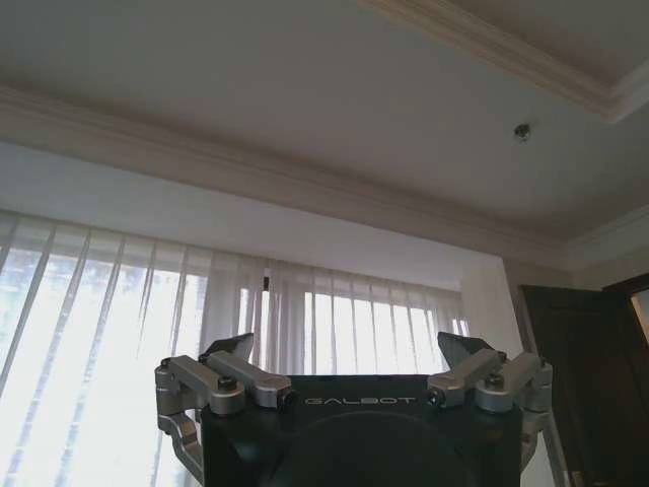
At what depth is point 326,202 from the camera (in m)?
2.168

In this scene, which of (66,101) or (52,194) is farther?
(52,194)

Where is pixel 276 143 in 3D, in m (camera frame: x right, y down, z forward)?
(-0.247, -0.511, 1.987)

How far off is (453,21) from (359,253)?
4.695 ft

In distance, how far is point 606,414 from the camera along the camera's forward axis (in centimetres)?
215.3

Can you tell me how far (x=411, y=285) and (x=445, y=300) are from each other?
363 mm

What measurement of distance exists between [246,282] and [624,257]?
2482mm

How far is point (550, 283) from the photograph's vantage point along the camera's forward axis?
270.1 centimetres

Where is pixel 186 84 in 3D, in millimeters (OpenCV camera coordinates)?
(-579, -670, 1654)

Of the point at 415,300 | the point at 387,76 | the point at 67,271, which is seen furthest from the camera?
the point at 415,300

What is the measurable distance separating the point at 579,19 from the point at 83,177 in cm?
216.8

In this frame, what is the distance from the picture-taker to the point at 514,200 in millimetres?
2451

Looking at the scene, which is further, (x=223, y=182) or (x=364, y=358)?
(x=364, y=358)

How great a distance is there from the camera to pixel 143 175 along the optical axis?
70.91 inches

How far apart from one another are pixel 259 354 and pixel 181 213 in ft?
3.320

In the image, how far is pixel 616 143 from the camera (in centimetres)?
197.0

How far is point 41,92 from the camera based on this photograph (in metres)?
1.680

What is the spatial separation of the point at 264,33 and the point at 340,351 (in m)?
2.073

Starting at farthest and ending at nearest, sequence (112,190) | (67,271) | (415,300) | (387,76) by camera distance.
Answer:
(415,300)
(67,271)
(112,190)
(387,76)

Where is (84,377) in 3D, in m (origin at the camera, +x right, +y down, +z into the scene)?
(-1.271, 0.692, 2.095)

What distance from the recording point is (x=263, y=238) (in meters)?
2.417

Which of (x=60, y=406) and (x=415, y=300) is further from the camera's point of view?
(x=415, y=300)

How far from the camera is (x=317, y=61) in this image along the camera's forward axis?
1553 mm
